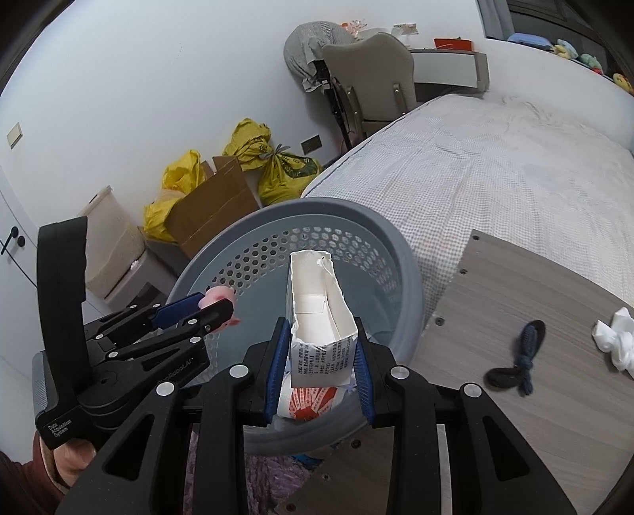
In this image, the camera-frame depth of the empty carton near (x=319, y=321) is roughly 11.3 cm.
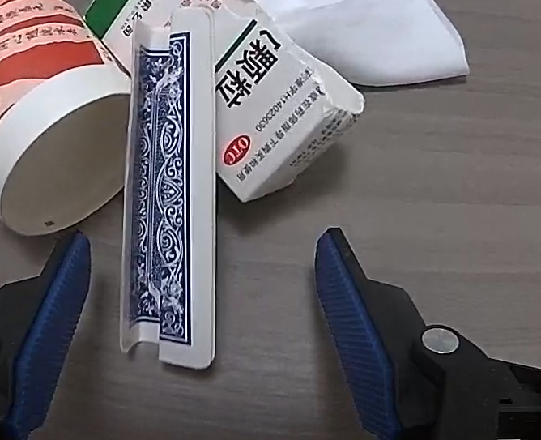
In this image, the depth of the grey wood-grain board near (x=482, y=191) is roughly 15.2 cm.
